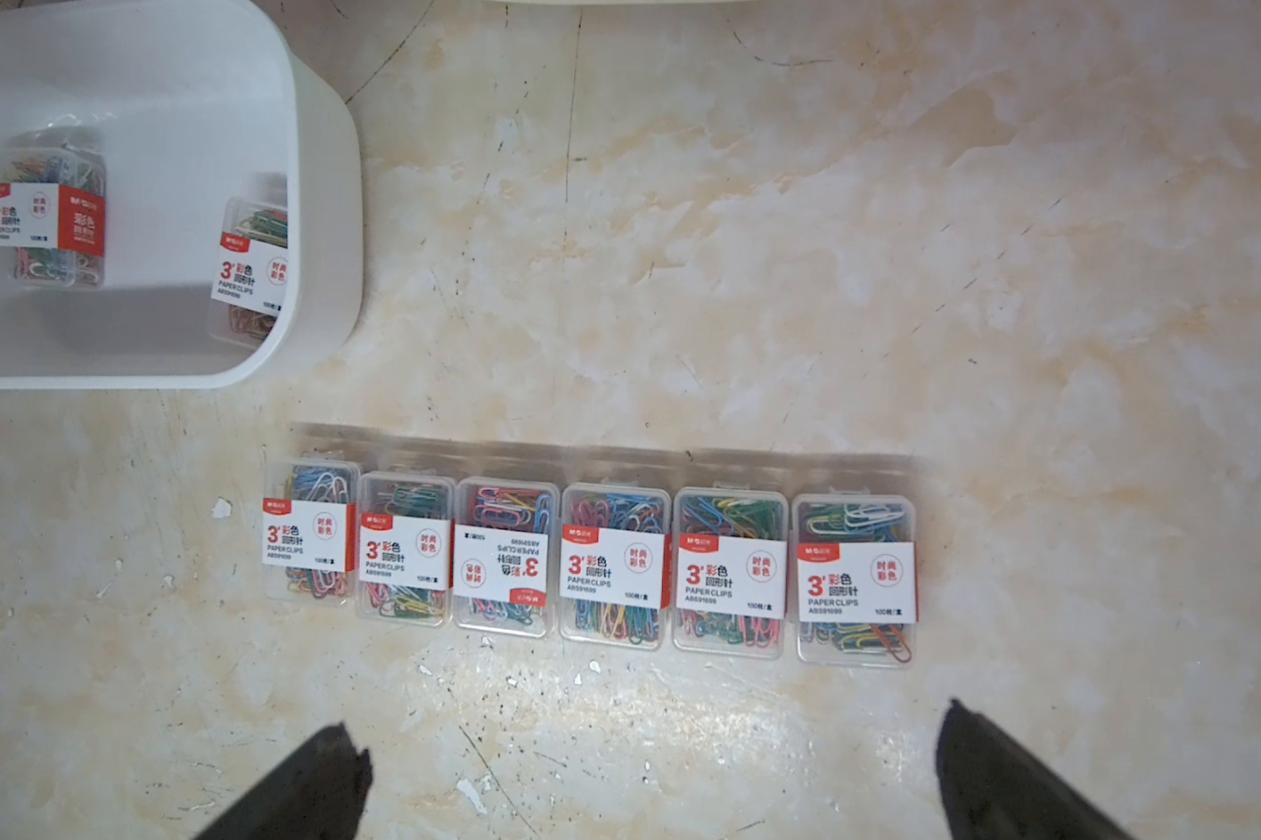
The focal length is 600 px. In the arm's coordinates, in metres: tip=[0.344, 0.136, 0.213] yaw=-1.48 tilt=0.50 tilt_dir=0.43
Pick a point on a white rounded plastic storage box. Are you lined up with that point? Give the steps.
White rounded plastic storage box: at (173, 70)
Going straight down, the gripper lands at: (725, 540)
Offset right in the picture ≈ -0.285 m
Offset up in the picture ≈ 0.219 m
Picture right, in the arm's axes = (cos(yaw), sin(yaw)) = (cos(-1.48), sin(-1.48)) = (0.091, -0.996)
Picture up, in the arm's axes = (-sin(yaw), cos(yaw)) = (0.996, 0.091)
Move = offset right × picture right + offset up × picture up = -0.285 × (0.091, -0.996) + 0.219 × (0.996, 0.091) = (0.192, 0.304) m
Goal = tip + move = (0.344, 0.136) + (0.192, 0.304) = (0.536, 0.440) m
Length of the move = √(0.192² + 0.304²) = 0.360 m
Lined up (within 0.02 m)? 0.360 ≥ 0.02, so no
